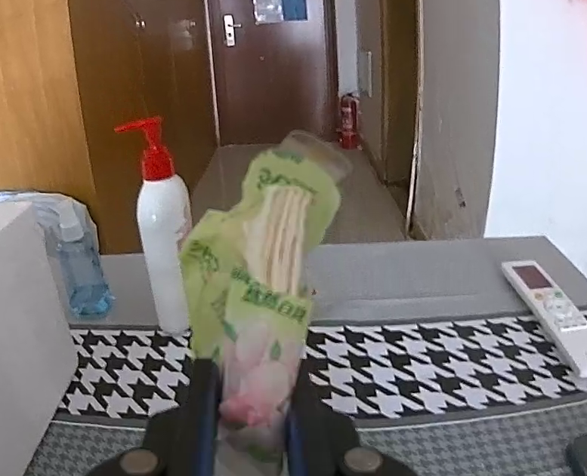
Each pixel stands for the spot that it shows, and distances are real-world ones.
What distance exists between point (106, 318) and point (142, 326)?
4.5 cm

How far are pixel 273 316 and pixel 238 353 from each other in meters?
0.012

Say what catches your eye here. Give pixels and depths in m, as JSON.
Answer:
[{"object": "white remote control", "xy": [558, 317], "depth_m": 0.389}]

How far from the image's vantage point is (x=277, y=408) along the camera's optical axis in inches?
3.82

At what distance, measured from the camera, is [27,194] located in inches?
55.00

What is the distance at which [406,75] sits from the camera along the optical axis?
2.598 meters

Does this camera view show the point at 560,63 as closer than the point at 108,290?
No

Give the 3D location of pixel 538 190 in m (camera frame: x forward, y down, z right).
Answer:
(1.333, -0.156, 0.787)

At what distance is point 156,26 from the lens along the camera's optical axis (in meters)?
2.097

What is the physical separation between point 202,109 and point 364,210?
4.918 feet

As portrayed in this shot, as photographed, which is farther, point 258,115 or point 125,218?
point 258,115

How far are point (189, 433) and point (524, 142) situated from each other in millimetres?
1425

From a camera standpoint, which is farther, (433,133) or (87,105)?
(433,133)

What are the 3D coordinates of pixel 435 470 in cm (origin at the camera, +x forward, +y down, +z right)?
(27.7, 15.6, 10.0)

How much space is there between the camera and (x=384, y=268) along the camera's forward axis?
523 millimetres

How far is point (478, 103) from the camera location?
136.1 cm

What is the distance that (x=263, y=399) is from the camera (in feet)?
0.316

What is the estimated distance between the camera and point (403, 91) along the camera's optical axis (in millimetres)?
2648
